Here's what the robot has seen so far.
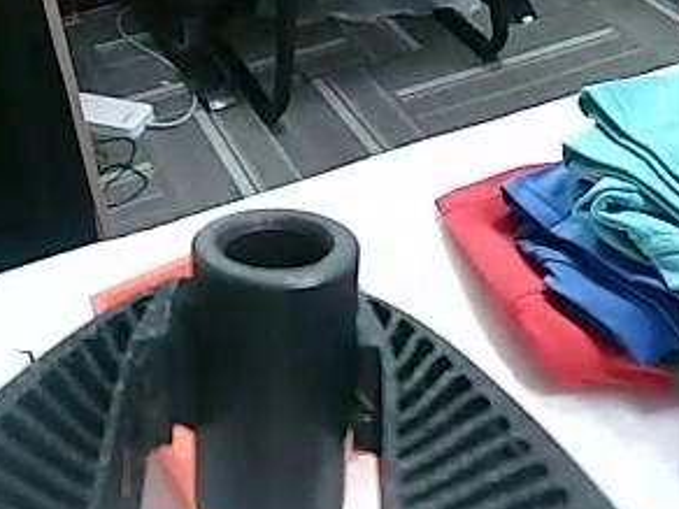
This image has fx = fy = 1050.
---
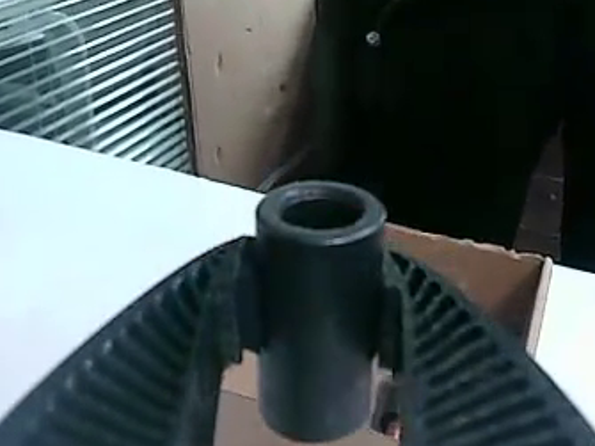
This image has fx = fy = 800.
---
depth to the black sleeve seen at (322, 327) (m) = 0.13
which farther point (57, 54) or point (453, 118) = point (57, 54)
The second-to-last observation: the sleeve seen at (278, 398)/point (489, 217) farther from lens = point (489, 217)
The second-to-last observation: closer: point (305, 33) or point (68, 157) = point (68, 157)
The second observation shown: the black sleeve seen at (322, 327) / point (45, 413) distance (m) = 0.05
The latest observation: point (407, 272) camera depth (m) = 0.13
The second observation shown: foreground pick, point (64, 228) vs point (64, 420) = point (64, 420)
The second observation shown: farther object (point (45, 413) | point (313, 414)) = point (313, 414)
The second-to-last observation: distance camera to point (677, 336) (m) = 0.42
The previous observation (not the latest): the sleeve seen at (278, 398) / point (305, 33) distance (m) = 1.82
